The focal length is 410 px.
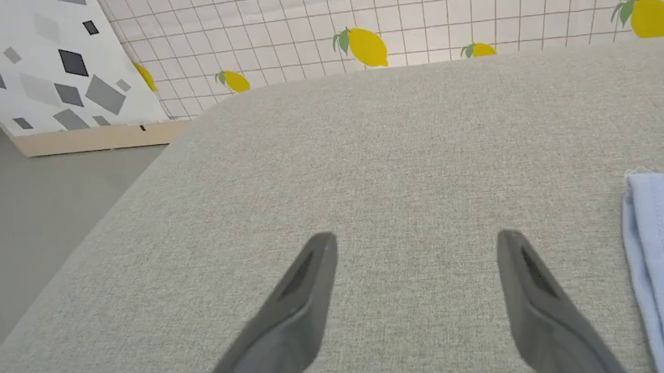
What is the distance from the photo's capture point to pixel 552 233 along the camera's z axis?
0.632 ft

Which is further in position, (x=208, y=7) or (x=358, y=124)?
(x=208, y=7)

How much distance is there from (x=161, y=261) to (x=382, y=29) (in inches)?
30.01

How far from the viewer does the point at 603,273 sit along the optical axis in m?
0.168

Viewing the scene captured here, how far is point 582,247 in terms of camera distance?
0.593 ft

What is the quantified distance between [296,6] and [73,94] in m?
0.678

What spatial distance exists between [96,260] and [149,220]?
43mm

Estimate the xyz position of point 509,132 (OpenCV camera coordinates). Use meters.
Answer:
(0.122, -0.038, 0.268)

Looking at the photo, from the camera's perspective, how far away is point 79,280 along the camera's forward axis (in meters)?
0.296

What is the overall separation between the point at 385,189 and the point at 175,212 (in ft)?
0.523

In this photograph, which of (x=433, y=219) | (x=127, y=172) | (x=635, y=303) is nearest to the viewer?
(x=635, y=303)

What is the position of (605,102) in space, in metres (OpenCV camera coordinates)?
(0.195, -0.062, 0.267)

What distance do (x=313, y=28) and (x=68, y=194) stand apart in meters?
0.792

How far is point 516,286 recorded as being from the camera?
0.084 metres

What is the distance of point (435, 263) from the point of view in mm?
201

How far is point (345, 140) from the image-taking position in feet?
1.044

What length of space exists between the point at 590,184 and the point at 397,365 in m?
0.147

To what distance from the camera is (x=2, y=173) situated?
4.618ft

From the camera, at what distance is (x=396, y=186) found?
0.839ft

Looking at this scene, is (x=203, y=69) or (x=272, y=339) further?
(x=203, y=69)

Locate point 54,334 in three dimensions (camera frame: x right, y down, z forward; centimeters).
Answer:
(-16.4, 8.8, 26.1)

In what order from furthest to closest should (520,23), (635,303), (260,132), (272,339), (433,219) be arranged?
(520,23) > (260,132) > (433,219) > (635,303) > (272,339)
